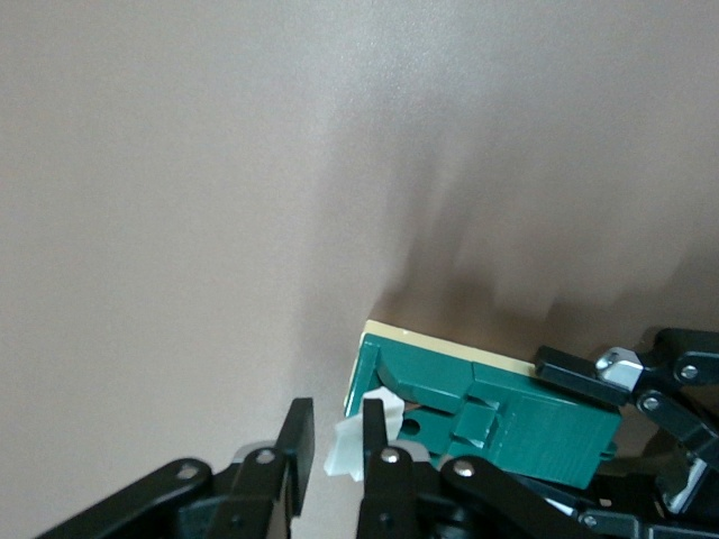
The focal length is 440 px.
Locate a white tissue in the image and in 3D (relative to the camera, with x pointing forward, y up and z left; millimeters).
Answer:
(340, 449), at (159, -65, 8)

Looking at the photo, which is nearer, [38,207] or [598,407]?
[598,407]

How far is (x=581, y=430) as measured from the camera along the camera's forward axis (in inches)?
7.35

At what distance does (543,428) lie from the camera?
18.7cm

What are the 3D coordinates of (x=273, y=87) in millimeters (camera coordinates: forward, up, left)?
(193, 82, 40)

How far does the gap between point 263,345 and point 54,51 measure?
0.172m

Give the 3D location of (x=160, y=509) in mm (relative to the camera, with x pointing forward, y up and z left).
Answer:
(98, -54, 46)

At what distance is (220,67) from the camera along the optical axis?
0.636 feet

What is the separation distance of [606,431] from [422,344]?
0.284ft

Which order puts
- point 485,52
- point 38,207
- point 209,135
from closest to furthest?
point 485,52, point 209,135, point 38,207

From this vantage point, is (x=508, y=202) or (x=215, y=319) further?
(x=215, y=319)

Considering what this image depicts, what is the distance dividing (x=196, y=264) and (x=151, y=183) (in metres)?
0.045

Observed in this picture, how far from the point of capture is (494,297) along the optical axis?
0.206m

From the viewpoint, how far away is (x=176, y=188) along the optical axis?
0.212 m

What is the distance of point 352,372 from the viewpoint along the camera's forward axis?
21.0cm

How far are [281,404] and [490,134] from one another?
0.174 meters

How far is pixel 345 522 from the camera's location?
258mm

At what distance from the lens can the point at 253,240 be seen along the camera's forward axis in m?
0.215
